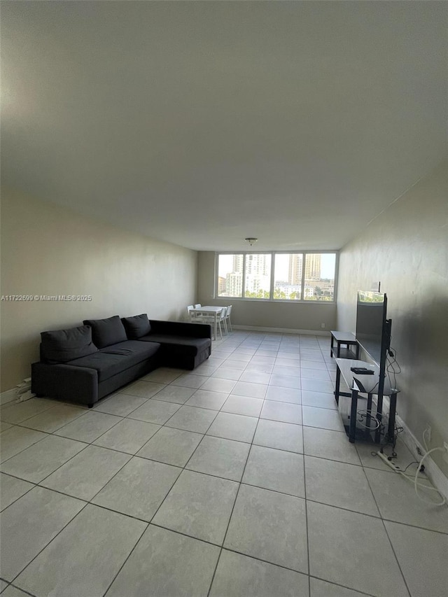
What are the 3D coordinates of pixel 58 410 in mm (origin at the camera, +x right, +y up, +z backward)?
(-1816, -1229, -2613)

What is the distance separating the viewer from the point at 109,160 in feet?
6.40

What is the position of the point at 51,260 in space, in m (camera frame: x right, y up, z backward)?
(-2.28, 0.50, -3.14)

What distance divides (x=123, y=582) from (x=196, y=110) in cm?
243

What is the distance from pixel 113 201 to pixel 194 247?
3870 mm

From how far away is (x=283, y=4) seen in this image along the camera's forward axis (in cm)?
82

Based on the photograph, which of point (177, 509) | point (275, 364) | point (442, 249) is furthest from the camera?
point (275, 364)

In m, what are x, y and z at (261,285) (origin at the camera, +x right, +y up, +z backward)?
(1.15, 0.39, -7.32)

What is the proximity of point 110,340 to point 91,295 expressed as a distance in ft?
2.61

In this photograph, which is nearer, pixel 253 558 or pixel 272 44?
pixel 272 44

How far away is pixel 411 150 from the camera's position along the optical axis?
169 cm

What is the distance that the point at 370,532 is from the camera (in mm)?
1380

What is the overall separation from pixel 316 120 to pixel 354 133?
0.30 metres

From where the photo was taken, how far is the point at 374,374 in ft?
8.11

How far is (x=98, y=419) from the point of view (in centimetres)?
245

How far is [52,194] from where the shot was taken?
2.82 meters

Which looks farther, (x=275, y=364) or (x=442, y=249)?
(x=275, y=364)

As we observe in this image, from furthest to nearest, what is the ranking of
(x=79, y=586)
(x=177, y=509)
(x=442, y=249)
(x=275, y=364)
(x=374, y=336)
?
(x=275, y=364) → (x=374, y=336) → (x=442, y=249) → (x=177, y=509) → (x=79, y=586)

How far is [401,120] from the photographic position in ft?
4.49

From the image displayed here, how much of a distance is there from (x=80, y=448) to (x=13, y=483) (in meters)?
0.43

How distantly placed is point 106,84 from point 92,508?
2408 mm

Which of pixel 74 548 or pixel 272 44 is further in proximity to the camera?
pixel 74 548

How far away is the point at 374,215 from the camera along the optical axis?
3242 millimetres
